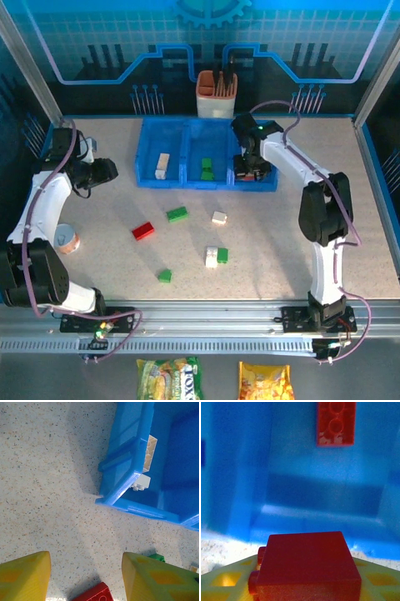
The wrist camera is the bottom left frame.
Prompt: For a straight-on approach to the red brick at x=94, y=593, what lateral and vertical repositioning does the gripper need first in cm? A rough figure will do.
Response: Right: 1 centimetre / down: 17 centimetres.

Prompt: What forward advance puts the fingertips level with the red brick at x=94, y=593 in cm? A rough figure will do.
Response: 9 centimetres.

